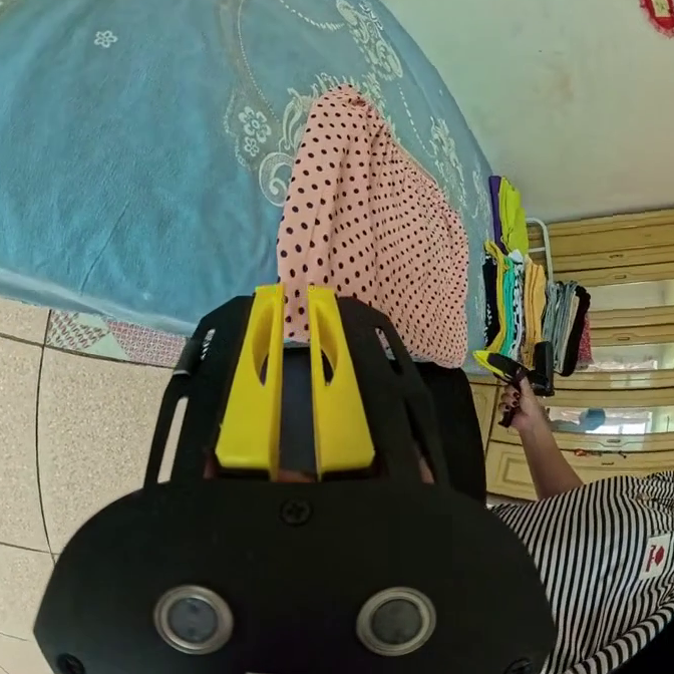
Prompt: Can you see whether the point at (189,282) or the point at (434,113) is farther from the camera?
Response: The point at (434,113)

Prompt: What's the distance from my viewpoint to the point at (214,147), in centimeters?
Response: Around 15.9 cm

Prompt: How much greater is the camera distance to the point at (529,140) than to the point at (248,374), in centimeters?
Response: Around 71.8 cm

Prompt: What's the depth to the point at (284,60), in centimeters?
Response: Around 19.8 cm

